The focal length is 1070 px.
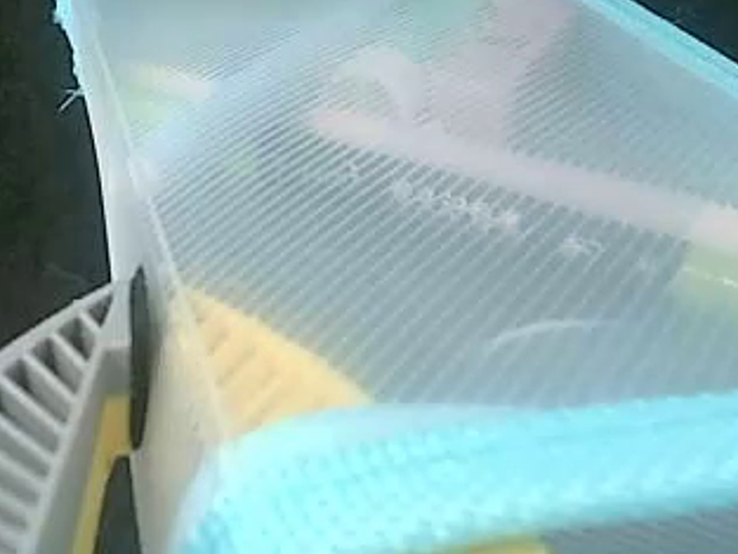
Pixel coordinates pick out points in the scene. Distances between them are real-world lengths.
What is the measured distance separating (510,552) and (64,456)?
0.043 m

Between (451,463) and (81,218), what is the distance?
0.709 feet

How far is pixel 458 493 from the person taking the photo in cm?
9.2

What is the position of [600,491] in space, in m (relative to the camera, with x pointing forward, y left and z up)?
(0.097, -0.019, -0.018)

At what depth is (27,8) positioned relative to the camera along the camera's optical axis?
11.57 inches

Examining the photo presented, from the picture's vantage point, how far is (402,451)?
0.093m

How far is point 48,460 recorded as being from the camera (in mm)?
104

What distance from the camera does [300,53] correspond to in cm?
26.0

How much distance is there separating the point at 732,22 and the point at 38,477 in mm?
264

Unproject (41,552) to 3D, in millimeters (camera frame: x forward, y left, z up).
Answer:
(96, 29, -24)

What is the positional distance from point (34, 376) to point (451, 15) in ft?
0.634

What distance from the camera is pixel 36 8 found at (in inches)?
11.59

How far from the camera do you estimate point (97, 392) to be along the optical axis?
117mm

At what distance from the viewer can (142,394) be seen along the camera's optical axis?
0.418ft
